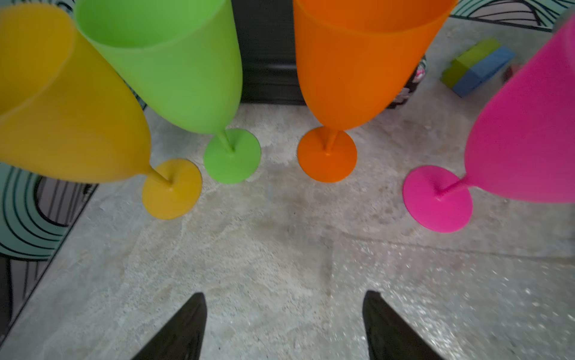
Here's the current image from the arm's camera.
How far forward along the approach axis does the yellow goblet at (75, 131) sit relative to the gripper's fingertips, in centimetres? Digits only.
5
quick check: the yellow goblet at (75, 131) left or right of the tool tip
left
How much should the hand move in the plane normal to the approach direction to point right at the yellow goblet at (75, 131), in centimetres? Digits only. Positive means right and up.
[-11, 6]
